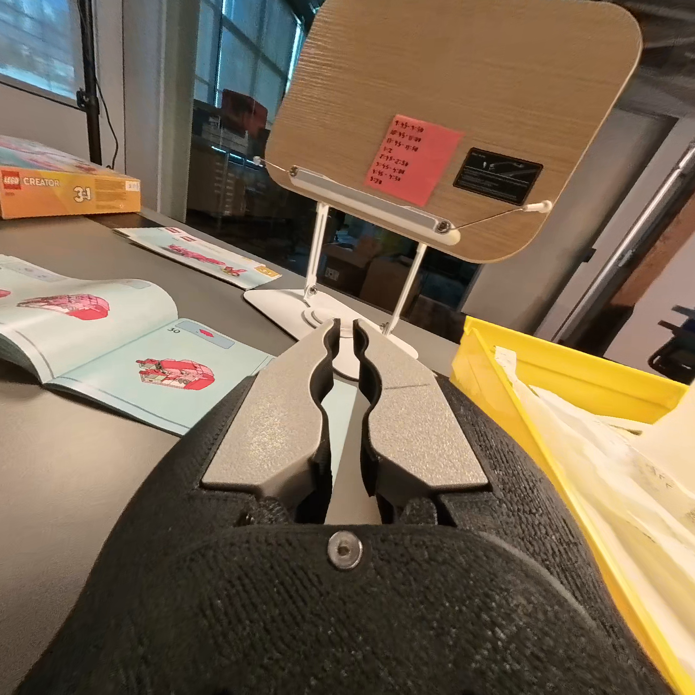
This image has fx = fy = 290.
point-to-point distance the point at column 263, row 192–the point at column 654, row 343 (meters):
5.0
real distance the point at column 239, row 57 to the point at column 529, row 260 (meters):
4.4
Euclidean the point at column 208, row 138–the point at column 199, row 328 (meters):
3.9
